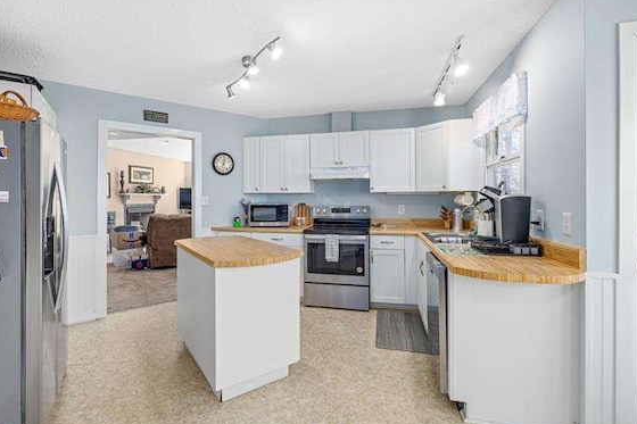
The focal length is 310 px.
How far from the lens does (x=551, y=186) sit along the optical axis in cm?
188

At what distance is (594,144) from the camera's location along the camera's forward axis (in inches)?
61.1

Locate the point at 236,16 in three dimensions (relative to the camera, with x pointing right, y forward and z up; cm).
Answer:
(-53, 193, 125)

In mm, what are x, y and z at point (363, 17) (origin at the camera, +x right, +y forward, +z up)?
(283, 1979, 1253)

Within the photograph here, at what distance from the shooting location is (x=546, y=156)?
1919 mm

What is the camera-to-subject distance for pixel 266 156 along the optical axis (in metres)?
4.12

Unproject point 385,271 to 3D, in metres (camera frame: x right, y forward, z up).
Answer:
(0.73, 3.47, -0.66)

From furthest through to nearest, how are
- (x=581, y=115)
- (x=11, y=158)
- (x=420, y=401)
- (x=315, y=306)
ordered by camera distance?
(x=315, y=306), (x=420, y=401), (x=581, y=115), (x=11, y=158)

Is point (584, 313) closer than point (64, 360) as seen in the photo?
Yes

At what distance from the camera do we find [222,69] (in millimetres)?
2750

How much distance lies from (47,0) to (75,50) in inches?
26.8

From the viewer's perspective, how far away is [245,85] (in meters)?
2.69

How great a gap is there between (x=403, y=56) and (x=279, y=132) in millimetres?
2263

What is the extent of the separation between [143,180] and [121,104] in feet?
16.3

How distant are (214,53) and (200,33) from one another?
315mm

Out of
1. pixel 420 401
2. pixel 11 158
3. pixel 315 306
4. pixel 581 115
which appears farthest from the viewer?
pixel 315 306

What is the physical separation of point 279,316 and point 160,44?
7.20 ft

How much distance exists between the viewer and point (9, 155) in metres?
1.34

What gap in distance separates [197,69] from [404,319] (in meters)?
3.16

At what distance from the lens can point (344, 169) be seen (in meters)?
3.89

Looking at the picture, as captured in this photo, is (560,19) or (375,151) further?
(375,151)

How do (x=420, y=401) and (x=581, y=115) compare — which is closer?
(x=581, y=115)

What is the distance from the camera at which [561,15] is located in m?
1.77
